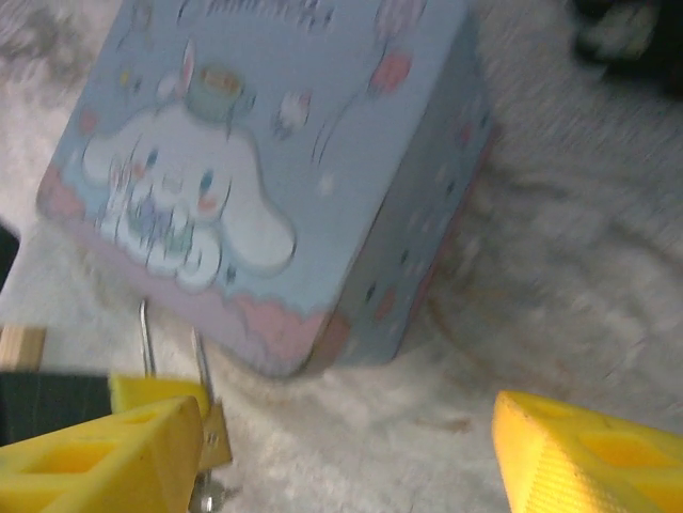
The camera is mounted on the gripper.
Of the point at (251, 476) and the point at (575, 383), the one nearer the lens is the point at (575, 383).
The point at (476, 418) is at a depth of 0.159 metres.
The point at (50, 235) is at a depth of 0.323 metres.
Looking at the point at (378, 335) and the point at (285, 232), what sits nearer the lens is the point at (285, 232).
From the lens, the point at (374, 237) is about 0.117 metres away.
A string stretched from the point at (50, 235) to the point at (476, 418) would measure 0.334 metres.
